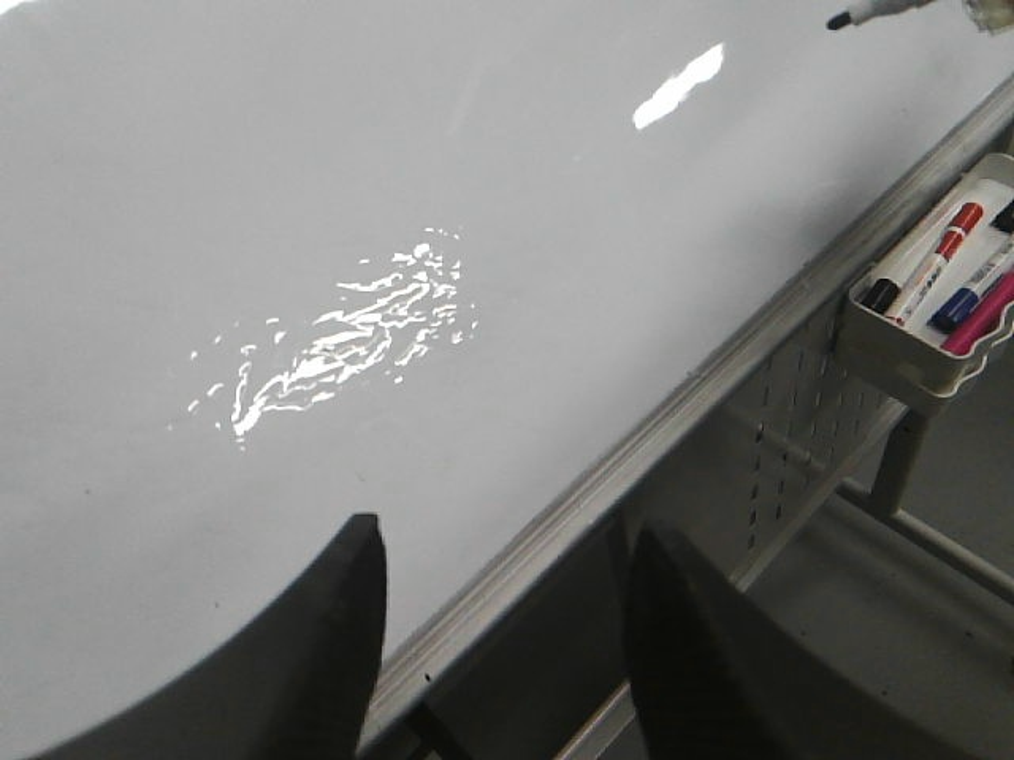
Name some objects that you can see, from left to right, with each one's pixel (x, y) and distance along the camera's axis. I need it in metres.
- beige plastic tray: [910, 366], 0.526 m
- red marker: [927, 273], 0.551 m
- blue marker: [964, 301], 0.531 m
- pink marker: [986, 317], 0.524 m

